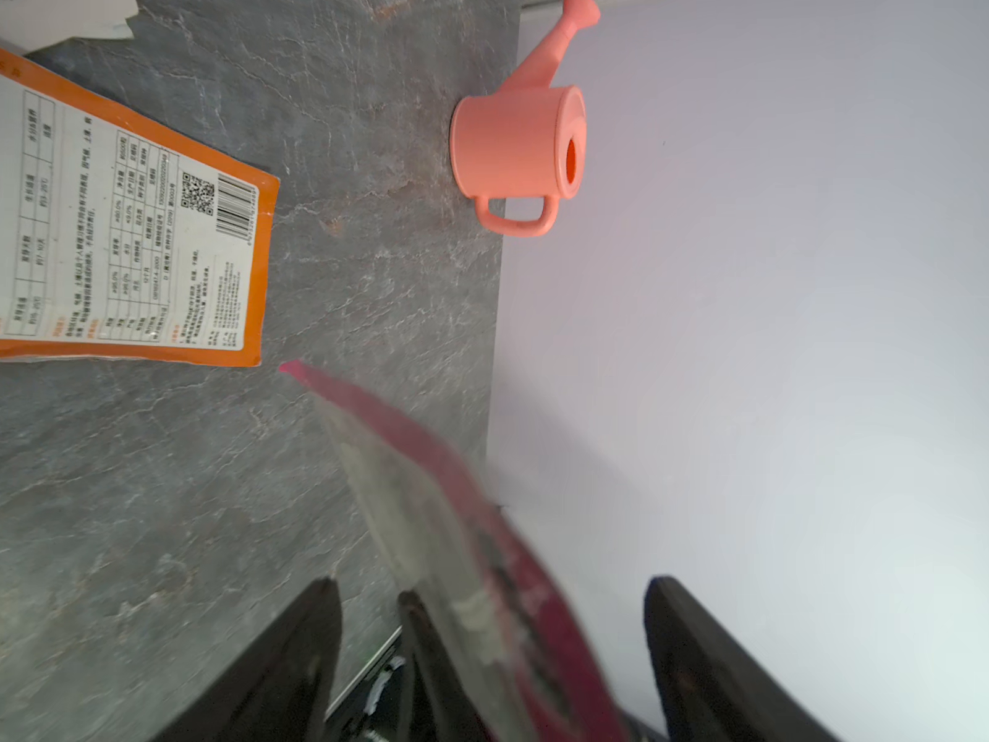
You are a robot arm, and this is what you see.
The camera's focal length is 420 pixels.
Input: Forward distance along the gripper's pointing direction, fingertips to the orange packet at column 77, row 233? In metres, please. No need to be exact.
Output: Approximately 0.12 metres.
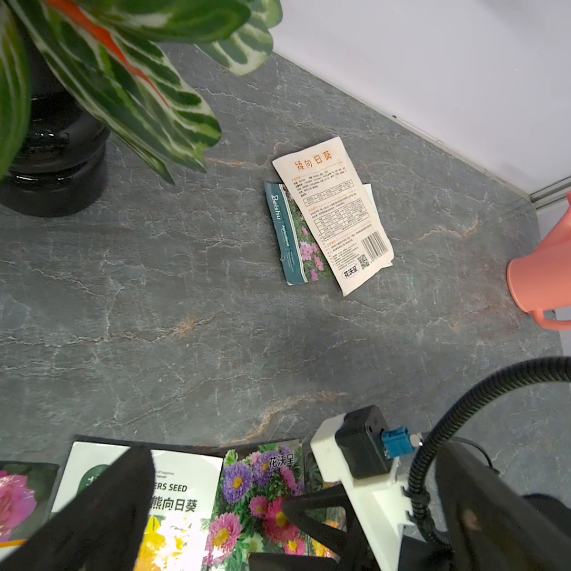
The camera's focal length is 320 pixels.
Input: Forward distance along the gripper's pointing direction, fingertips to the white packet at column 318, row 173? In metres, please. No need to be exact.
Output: Approximately 0.36 metres.
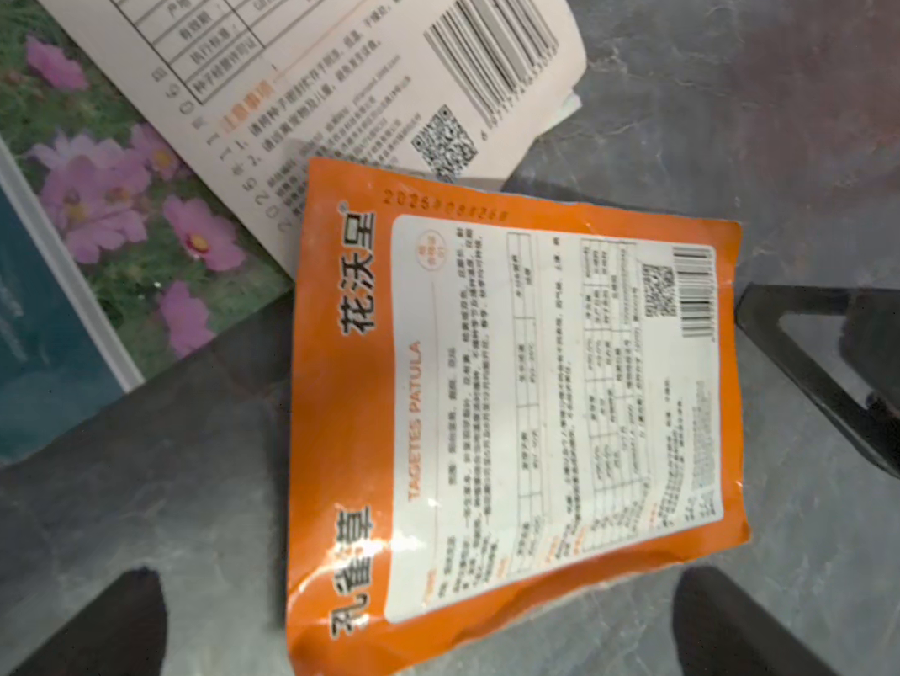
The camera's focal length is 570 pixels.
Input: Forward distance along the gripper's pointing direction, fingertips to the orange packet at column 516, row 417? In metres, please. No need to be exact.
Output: Approximately 0.06 metres.
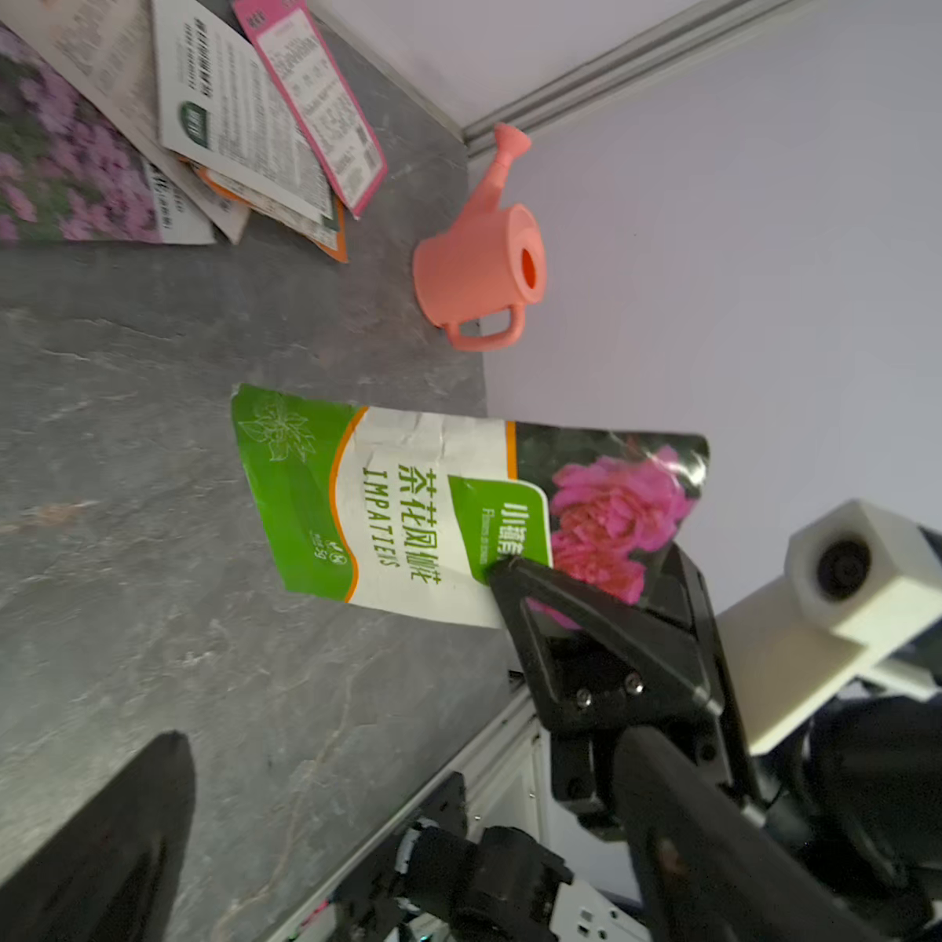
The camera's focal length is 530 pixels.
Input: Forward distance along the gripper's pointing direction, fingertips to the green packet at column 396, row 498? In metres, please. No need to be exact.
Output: Approximately 0.11 metres.
